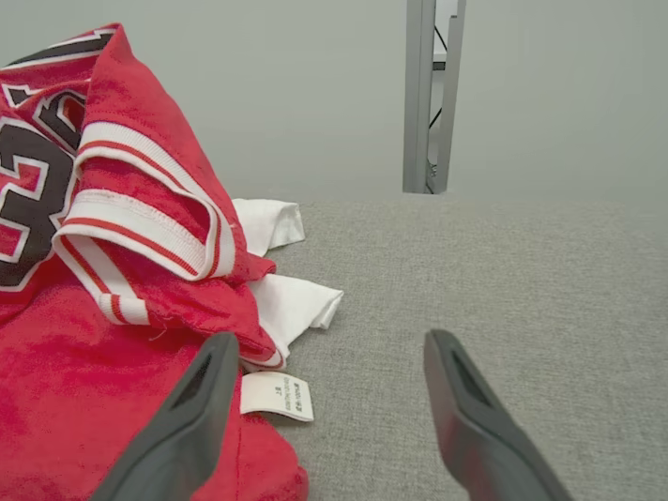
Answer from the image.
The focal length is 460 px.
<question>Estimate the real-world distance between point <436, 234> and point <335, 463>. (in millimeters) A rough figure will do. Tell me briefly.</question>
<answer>Around 194 mm.</answer>
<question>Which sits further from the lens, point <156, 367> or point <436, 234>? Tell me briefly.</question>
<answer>Point <436, 234> lies farther out.</answer>
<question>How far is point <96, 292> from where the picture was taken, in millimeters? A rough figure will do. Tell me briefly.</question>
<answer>199 mm, roughly.</answer>
